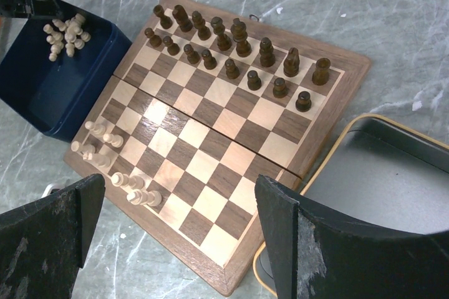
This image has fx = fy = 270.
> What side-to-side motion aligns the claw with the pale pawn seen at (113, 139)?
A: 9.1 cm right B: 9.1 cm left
B
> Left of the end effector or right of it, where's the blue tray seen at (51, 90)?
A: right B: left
B
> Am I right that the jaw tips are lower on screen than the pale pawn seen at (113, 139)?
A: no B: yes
B
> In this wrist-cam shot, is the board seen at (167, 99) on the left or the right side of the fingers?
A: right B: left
B
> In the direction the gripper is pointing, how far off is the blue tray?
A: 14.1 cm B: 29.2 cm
B
